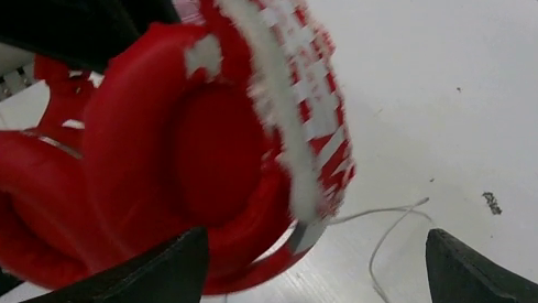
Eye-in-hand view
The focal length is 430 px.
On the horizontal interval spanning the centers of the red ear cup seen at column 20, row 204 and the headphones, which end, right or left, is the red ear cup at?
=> Left.
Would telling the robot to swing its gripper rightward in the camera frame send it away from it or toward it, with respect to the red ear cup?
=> Away from it.
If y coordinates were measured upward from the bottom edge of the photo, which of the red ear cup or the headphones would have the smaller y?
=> The red ear cup.
